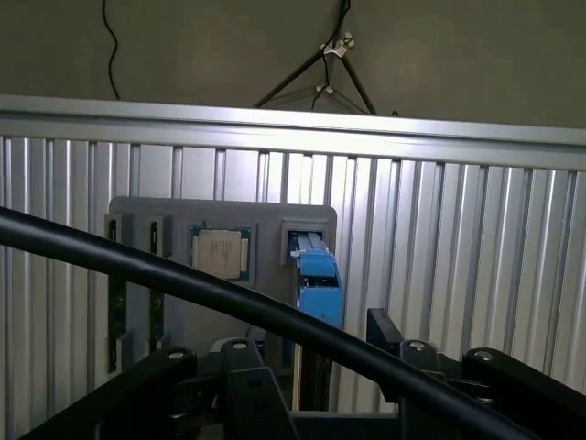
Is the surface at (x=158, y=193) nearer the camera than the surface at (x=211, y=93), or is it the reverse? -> surface at (x=158, y=193)
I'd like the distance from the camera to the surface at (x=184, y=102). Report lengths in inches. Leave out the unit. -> 45.4
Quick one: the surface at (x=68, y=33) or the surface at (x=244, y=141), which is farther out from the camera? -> surface at (x=68, y=33)
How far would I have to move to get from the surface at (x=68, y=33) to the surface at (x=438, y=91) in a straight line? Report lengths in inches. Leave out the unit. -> 47.7
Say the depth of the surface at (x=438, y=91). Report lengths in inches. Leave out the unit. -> 45.7
